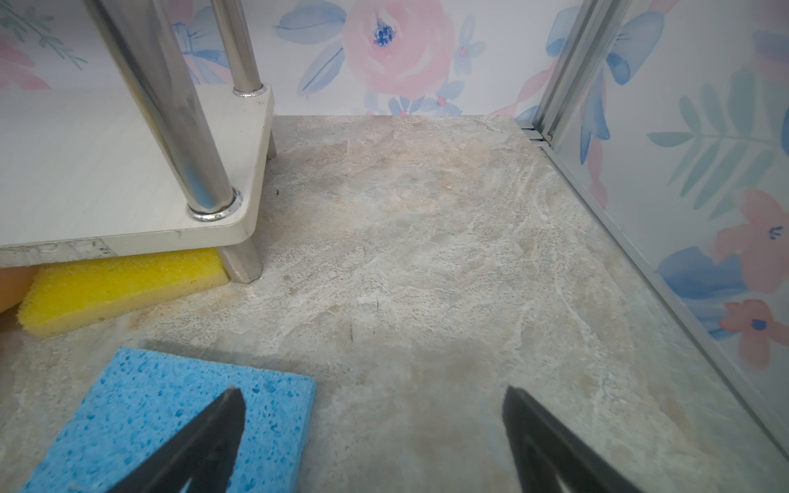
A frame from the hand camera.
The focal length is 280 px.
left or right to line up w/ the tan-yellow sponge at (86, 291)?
left
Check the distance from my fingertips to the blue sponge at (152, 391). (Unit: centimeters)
about 13.8 centimeters
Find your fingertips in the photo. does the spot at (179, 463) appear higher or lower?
lower
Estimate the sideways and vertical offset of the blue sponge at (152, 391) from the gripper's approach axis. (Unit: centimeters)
12.2 centimeters to the left / 4.9 centimeters down
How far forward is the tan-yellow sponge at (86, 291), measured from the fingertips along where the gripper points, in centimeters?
about 9.2 centimeters
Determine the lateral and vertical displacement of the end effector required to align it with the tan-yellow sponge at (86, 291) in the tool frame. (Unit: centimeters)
18.9 centimeters to the left / 2.0 centimeters down
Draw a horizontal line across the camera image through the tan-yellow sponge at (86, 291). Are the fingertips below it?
yes
